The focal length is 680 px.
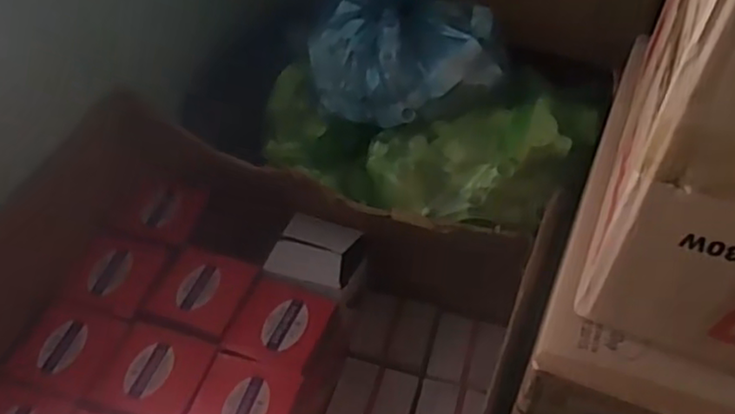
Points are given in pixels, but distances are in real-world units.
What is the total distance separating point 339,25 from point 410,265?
0.401 m

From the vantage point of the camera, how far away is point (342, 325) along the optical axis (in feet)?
3.193

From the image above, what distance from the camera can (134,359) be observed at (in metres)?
0.857

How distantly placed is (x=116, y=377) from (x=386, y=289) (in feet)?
1.480

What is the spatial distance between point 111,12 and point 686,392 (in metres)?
0.807

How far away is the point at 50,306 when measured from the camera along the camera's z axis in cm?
89.1

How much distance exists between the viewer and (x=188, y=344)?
87.7 cm

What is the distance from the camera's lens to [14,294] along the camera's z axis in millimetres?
845

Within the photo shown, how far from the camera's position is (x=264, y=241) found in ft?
3.453

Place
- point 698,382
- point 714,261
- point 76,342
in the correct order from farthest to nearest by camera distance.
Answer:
point 76,342 > point 698,382 > point 714,261

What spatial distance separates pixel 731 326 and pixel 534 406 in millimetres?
174

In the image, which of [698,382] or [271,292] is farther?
[271,292]

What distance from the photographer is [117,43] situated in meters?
0.937

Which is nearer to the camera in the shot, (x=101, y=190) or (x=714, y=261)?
(x=714, y=261)

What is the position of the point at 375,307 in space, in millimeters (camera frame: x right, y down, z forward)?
(12, 167, 1106)

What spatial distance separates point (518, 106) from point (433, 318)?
0.378 m

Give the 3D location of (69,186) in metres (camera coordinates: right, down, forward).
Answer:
(-0.398, -0.024, 0.913)

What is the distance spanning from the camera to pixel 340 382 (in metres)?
1.018

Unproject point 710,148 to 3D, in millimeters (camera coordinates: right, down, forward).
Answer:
(206, -34, 420)

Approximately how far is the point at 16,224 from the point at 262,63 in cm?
46.0

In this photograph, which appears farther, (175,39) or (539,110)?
(175,39)

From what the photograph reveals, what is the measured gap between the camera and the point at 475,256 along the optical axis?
1.097m

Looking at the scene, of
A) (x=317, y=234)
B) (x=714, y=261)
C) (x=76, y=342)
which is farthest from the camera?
(x=317, y=234)
